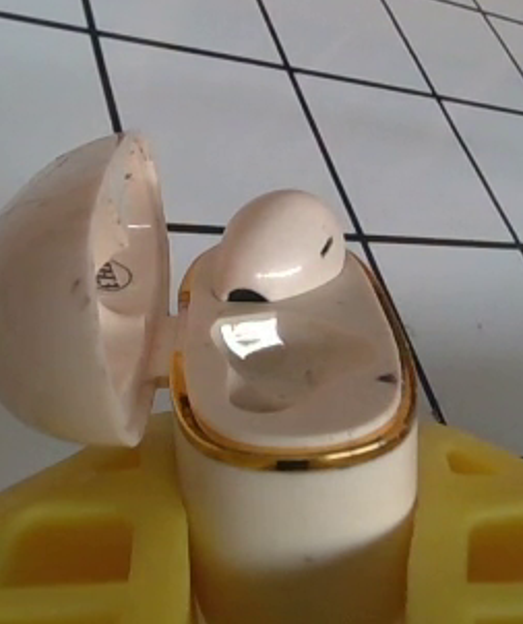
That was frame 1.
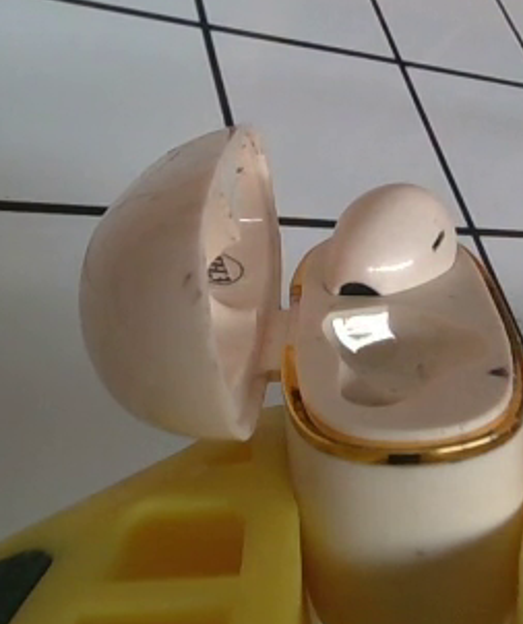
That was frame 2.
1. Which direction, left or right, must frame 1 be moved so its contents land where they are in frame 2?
right
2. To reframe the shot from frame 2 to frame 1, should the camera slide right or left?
right
